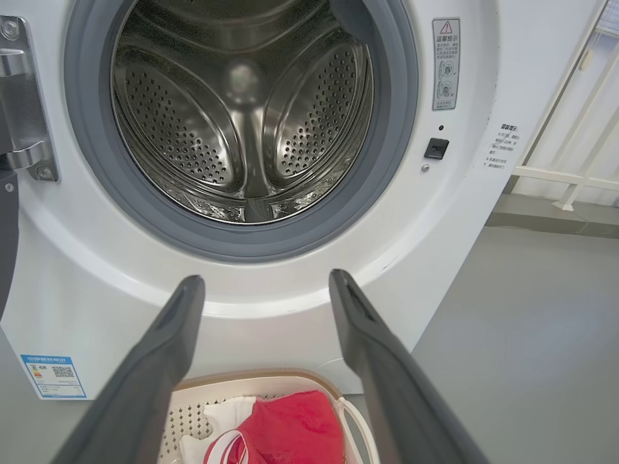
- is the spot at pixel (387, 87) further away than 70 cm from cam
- No
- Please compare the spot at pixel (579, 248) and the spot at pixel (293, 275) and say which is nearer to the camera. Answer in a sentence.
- The spot at pixel (293, 275) is closer to the camera.
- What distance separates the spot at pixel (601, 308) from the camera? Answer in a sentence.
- I'd estimate 92.9 cm.
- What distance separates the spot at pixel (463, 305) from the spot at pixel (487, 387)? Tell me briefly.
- Roughly 23.1 cm.
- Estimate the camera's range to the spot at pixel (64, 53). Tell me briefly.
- Approximately 21.5 cm.
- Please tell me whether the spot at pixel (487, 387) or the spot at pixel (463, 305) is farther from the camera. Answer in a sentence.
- That's the spot at pixel (463, 305).
